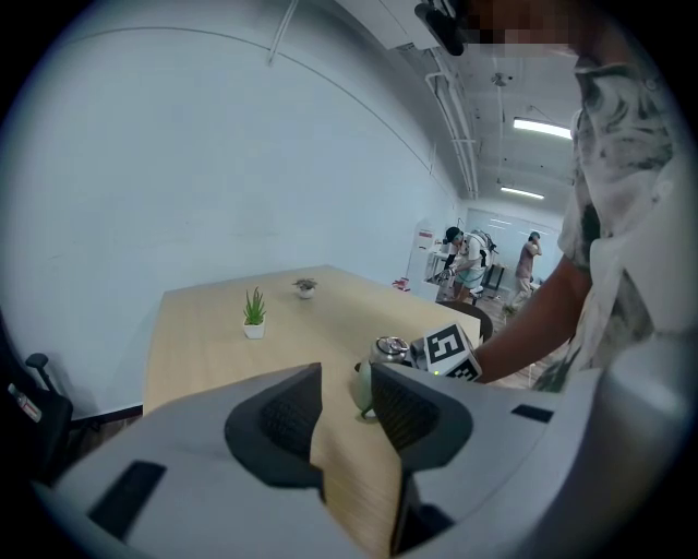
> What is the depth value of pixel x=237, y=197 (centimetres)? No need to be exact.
approx. 68 cm
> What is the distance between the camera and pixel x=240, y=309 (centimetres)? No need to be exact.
approx. 50 cm
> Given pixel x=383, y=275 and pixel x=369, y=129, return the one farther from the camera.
pixel x=383, y=275
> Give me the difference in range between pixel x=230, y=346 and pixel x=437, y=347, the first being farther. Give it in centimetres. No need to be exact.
approx. 13 cm
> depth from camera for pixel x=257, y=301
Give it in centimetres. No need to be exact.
approx. 38 cm
